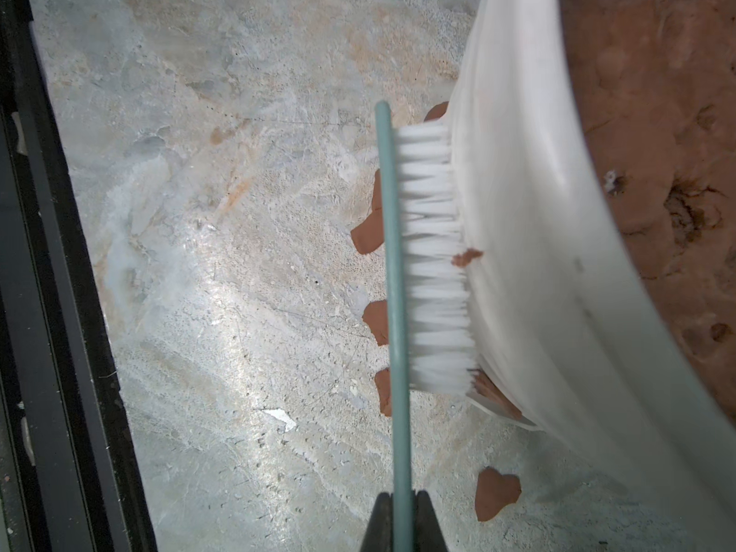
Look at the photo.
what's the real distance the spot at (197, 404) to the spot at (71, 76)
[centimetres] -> 21.3
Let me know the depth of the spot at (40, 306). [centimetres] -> 20.9
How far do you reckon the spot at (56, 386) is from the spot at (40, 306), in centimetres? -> 4.7
